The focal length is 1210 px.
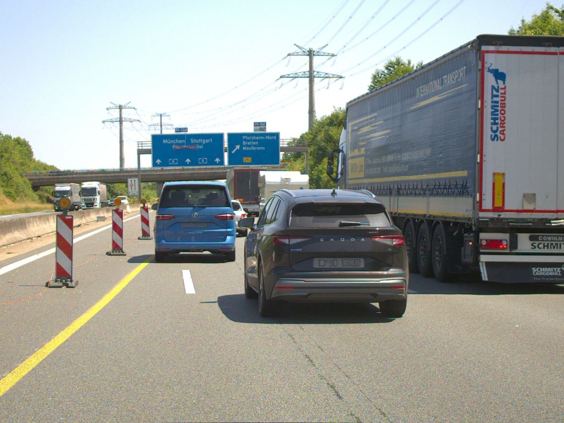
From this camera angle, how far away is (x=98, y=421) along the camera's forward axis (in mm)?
8082

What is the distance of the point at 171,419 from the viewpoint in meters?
8.13

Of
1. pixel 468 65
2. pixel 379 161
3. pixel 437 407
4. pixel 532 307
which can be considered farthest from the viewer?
pixel 379 161

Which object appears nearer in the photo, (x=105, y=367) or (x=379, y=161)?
(x=105, y=367)

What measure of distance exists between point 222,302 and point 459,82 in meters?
6.53

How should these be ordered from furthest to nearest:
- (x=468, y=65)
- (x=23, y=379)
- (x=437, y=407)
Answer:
(x=468, y=65) → (x=23, y=379) → (x=437, y=407)

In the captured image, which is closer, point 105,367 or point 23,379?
point 23,379

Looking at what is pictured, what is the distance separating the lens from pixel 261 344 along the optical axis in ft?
40.5

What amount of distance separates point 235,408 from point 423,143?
617 inches

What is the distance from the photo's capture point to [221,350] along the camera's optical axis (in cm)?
1176

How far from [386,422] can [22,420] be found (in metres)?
2.45

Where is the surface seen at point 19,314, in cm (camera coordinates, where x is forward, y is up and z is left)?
(1505, -129, 328)

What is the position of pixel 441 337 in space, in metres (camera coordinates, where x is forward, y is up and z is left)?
(13.06, -1.35, -1.72)

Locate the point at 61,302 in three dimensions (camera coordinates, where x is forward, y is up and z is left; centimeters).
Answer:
(1683, -126, 308)

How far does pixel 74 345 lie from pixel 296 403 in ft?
13.1

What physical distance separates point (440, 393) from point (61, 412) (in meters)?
2.90

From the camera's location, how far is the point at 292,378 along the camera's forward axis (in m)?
10.1

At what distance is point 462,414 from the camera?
848 centimetres

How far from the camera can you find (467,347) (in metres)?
12.0

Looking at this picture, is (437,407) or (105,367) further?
(105,367)

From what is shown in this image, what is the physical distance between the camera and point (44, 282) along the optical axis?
2019 cm

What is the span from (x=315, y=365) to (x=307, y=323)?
11.2 ft

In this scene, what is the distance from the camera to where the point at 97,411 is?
8.49 m
